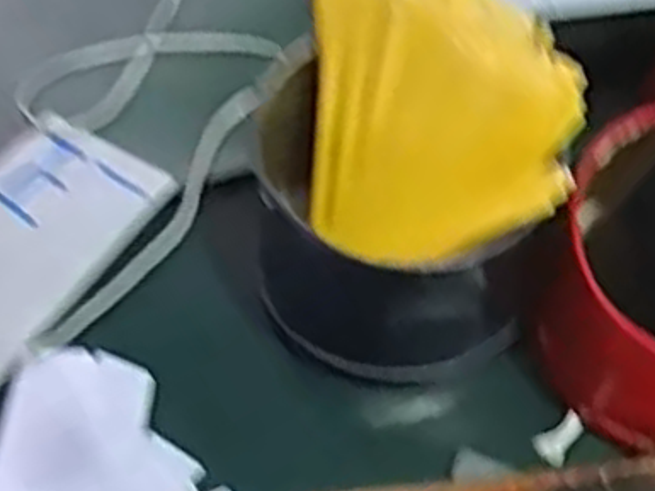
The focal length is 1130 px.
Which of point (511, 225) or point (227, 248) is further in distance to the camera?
point (227, 248)

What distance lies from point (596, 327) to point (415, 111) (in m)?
0.10

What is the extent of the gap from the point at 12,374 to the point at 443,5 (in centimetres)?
18.7

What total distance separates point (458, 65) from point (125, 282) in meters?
0.14

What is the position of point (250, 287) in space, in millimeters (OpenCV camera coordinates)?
(-27, 16, 420)

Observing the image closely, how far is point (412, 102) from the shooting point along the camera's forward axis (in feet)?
1.19

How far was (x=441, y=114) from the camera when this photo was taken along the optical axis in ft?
1.17

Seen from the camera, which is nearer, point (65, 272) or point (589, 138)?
point (589, 138)

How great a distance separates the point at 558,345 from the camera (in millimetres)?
379

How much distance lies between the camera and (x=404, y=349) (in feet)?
1.23

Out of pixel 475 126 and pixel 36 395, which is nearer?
pixel 475 126

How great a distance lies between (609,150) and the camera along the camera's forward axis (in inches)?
14.45

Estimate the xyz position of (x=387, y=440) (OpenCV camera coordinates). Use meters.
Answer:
(0.020, 0.067, 0.385)

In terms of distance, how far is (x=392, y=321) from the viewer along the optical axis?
0.37m

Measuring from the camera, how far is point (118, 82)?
0.46 m

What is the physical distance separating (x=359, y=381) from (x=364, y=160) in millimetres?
74

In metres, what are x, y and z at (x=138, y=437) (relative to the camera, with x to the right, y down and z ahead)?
(-0.060, 0.062, 0.374)

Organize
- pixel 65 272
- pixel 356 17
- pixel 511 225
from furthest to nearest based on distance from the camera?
1. pixel 65 272
2. pixel 356 17
3. pixel 511 225

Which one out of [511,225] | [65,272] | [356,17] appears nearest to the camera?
[511,225]

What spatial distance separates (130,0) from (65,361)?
169mm

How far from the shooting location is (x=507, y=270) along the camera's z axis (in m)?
0.37

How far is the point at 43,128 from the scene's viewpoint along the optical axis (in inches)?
17.41

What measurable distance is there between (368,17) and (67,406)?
161 mm
